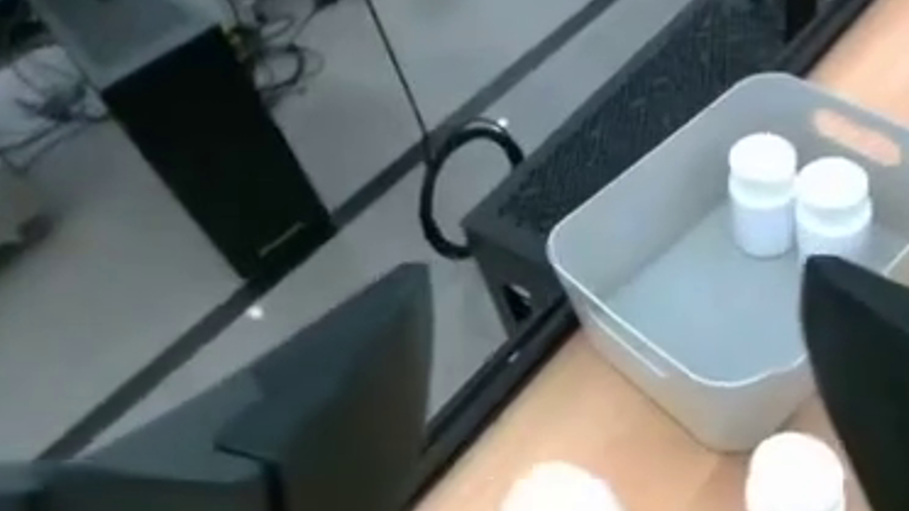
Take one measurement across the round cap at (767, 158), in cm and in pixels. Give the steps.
Actual size ≈ 3.6 cm
Endpoints: (729, 158), (795, 158)
Apparent size = 795 - 729 = 66 px
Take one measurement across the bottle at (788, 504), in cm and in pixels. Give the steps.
Actual size ≈ 4.0 cm
Endpoints: (746, 504), (844, 504)
Apparent size = 844 - 746 = 98 px
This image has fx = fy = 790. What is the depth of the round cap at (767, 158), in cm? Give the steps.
Distance = focal length · actual size / apparent size = 790 · 3.6 / 66 = 43.1 cm
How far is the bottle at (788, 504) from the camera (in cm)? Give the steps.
Distance = focal length · actual size / apparent size = 790 · 4.0 / 98 = 32.2 cm
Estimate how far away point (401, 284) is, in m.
0.096
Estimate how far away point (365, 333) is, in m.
0.082
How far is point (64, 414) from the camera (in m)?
1.547
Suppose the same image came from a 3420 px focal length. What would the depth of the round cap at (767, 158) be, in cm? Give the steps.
Distance = focal length · actual size / apparent size = 3420 · 3.6 / 66 = 186.5 cm
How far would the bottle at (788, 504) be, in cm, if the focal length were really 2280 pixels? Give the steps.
Distance = focal length · actual size / apparent size = 2280 · 4.0 / 98 = 93.1 cm
